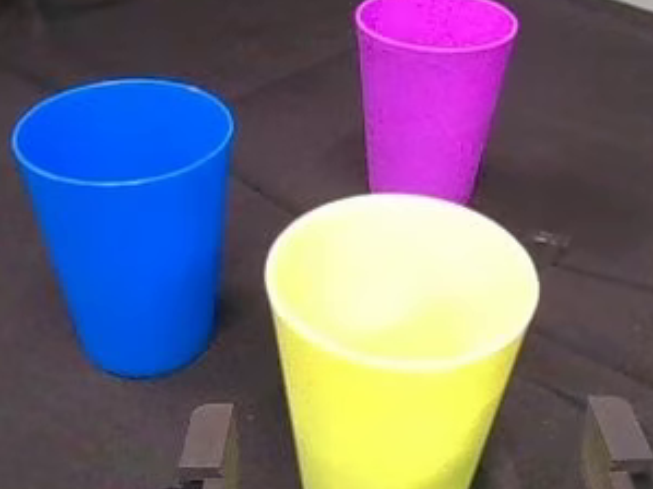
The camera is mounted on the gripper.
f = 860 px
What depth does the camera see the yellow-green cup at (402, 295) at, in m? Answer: 0.235 m
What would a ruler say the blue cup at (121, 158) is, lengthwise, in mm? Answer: 93 mm
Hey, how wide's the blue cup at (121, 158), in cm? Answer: 5.4 cm
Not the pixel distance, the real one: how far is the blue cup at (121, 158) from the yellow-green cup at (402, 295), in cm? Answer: 11.3 cm
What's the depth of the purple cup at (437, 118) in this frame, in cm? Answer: 32.7 cm
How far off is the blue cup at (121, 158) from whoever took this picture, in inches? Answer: 11.4 in
